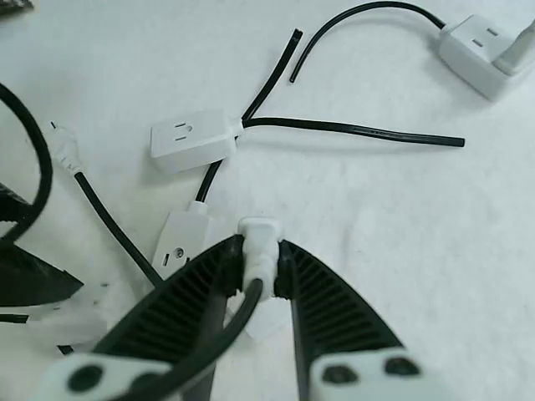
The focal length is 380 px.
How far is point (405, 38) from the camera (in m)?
0.25
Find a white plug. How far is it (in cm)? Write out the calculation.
Pixel: (481, 53)
Opposite edges: (481, 93), (490, 22)
Apparent span = sqrt((490 - 481)**2 + (93 - 22)**2) = 72 px
True span ~ 4.1 cm
Distance from the camera = focal length * true span / apparent span = 380 * 4.1 / 72 = 21.6 cm
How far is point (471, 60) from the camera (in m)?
0.22
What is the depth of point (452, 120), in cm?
22.8
